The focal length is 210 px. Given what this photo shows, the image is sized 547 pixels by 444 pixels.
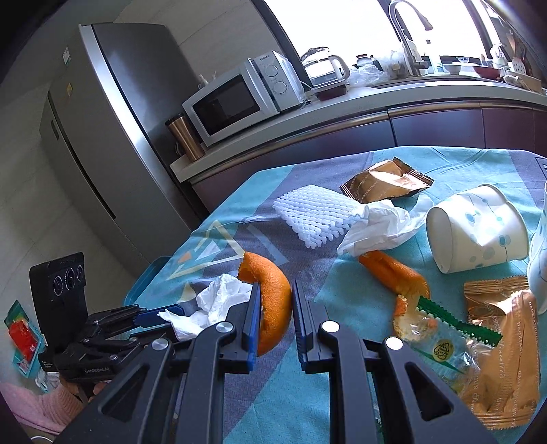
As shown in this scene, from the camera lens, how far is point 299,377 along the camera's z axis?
0.126 meters

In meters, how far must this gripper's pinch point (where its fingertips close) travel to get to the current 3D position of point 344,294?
0.067

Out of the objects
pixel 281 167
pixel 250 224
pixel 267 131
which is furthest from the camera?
pixel 267 131

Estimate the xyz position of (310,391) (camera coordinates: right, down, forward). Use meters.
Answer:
(0.024, 0.106, 0.114)

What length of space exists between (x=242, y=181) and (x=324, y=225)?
0.546 metres

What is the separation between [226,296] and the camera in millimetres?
188

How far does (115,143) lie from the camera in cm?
57.1

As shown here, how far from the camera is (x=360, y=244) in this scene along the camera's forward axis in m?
0.157

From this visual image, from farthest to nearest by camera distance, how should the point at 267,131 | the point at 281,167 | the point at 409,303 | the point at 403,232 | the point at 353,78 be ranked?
the point at 353,78, the point at 267,131, the point at 281,167, the point at 403,232, the point at 409,303

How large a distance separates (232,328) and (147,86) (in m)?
1.022

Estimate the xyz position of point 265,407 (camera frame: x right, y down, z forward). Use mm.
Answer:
(-7, 124, 115)

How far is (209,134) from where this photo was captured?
0.804 meters

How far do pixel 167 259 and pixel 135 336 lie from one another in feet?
1.339

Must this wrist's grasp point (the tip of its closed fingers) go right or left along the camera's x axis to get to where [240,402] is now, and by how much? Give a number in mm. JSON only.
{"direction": "left", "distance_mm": 28}

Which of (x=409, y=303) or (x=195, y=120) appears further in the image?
(x=195, y=120)

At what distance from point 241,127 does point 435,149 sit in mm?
700

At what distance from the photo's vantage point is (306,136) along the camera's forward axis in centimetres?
54.1

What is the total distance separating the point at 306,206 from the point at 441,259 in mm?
161

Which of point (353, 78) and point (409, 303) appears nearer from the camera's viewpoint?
point (409, 303)

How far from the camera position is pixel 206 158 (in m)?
0.662

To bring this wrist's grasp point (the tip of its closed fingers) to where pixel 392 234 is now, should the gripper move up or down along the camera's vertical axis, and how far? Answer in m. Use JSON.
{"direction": "up", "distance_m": 0.038}

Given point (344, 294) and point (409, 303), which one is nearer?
point (409, 303)

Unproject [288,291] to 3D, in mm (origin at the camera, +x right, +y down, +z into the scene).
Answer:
(7, 31, 117)

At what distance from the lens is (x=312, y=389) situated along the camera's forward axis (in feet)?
0.376

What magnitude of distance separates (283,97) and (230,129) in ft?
0.824

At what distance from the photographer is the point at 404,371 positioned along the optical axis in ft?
0.161

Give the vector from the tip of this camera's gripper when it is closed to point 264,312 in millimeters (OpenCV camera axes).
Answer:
(-7, 4, -23)
